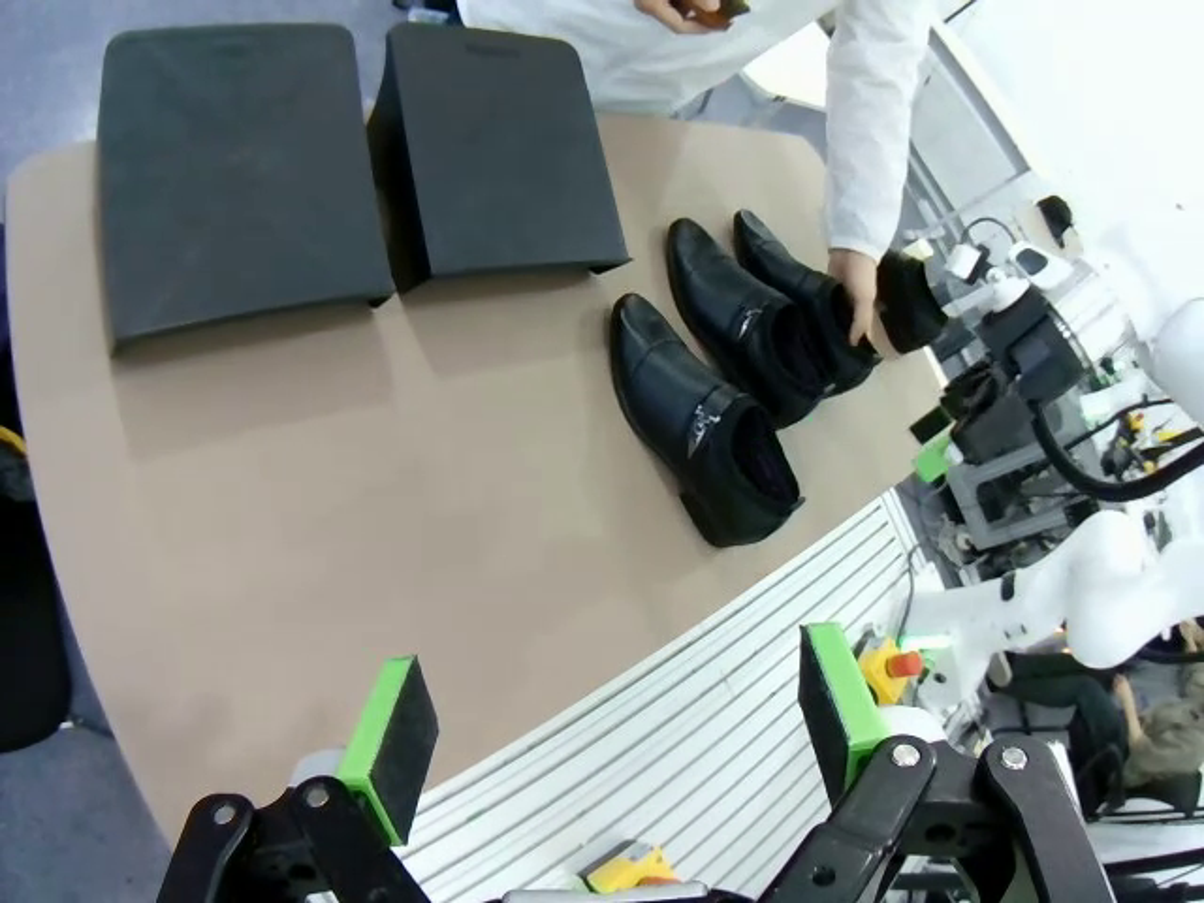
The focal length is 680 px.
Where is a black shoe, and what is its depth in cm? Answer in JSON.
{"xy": [704, 427], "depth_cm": 60.9}
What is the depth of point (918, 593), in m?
1.024
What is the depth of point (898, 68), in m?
0.648
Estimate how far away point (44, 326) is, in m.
0.374
